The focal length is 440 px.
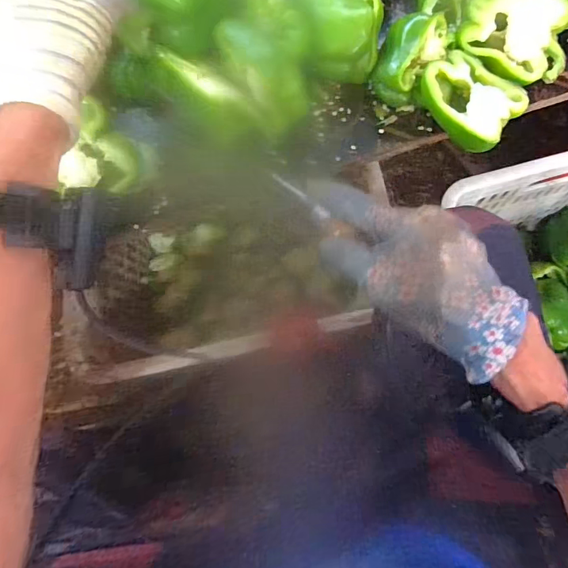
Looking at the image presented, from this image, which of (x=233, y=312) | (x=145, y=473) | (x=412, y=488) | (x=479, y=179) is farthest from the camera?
(x=233, y=312)

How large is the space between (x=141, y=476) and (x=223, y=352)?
11.8 cm

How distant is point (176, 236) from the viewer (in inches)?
27.22

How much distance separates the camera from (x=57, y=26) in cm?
26.6

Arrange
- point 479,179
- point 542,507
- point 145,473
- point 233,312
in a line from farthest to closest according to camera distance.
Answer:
point 233,312 > point 479,179 > point 145,473 > point 542,507

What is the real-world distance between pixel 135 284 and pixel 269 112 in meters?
0.340

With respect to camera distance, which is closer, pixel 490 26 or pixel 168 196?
pixel 490 26

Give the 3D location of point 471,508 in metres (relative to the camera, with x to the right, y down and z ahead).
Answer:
(0.149, 0.169, 0.360)

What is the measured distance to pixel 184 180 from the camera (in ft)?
2.260

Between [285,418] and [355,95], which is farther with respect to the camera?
[285,418]

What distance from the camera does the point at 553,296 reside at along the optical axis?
2.053 feet

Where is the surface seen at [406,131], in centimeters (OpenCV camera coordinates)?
(12.4, -15.7, 41.1)

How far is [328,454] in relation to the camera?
42.7cm

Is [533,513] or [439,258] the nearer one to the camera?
[439,258]

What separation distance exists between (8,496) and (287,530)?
23.1 cm

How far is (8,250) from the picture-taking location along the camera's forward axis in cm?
26.2

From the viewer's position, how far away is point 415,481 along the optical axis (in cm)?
38.9

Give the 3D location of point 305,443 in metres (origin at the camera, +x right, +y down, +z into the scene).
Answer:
(0.025, 0.139, 0.436)

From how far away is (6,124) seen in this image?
0.265 m

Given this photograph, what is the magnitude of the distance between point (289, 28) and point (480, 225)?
245 mm

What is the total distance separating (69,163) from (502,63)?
0.396m

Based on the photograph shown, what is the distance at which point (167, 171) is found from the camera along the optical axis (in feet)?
2.235

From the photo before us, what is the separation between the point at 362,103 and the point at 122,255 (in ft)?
1.247
